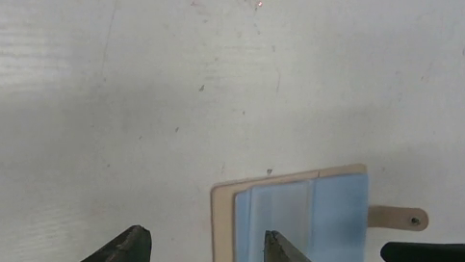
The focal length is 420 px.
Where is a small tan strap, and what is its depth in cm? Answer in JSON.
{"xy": [387, 216], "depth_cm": 38.7}
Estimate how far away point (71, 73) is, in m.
0.248
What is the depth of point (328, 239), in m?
0.368
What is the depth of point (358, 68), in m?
0.355
